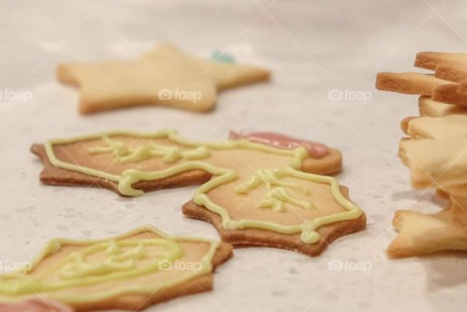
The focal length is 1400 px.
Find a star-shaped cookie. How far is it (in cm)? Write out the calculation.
Position in the image: (156, 81)
Edge pixels: (60, 81), (270, 76)
Size in pixels = sqrt((270 - 60)^2 + (81 - 76)^2) = 210 px
Real size ≈ 7.5 cm
Distance from the camera = focal length * real size / size in pixels = 1400 * 7.5 / 210 = 50.0 cm
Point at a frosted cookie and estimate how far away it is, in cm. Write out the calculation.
Position in the image: (228, 179)
Edge pixels: (31, 148), (361, 210)
Size in pixels = sqrt((361 - 31)^2 + (210 - 148)^2) = 336 px
Real size ≈ 10.3 cm
Distance from the camera = focal length * real size / size in pixels = 1400 * 10.3 / 336 = 42.9 cm
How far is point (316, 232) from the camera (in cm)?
40.1
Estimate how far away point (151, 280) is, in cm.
37.8
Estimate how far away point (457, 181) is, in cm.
37.4
